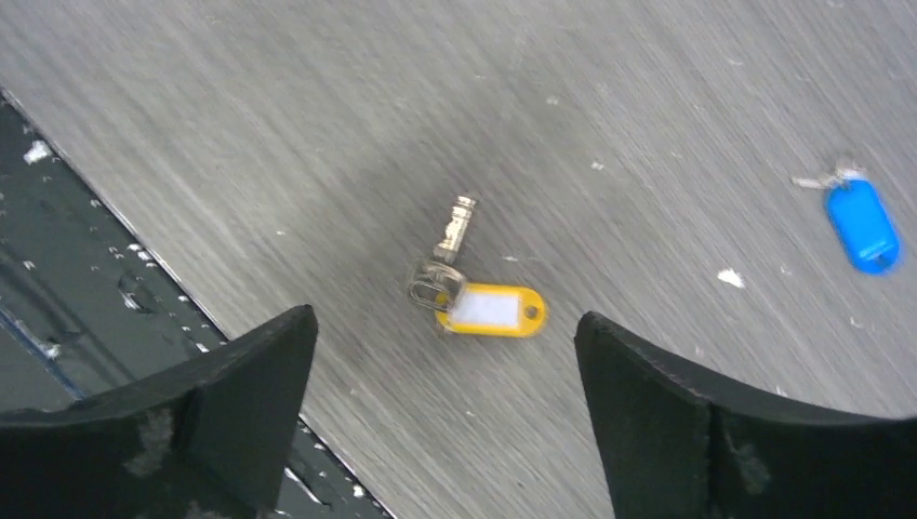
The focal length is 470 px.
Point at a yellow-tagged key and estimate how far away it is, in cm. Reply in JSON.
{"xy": [492, 309], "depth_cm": 20.7}
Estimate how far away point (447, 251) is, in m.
0.205
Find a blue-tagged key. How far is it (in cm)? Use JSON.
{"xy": [862, 225], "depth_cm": 21.5}
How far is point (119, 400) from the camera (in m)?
0.078
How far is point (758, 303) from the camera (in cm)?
21.9
